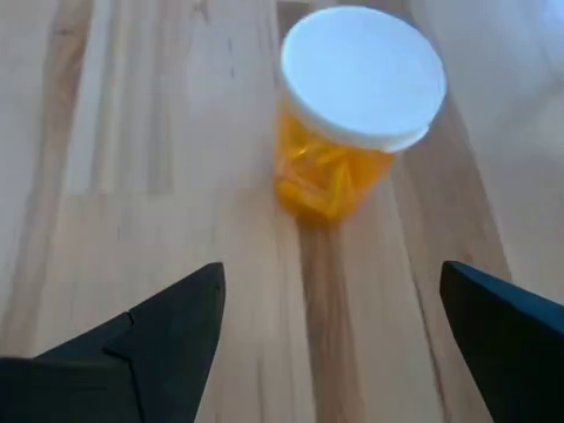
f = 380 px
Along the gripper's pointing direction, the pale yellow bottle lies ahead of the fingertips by 0.7 inches.
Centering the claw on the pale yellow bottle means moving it 0.3 inches right and 2.1 inches up.
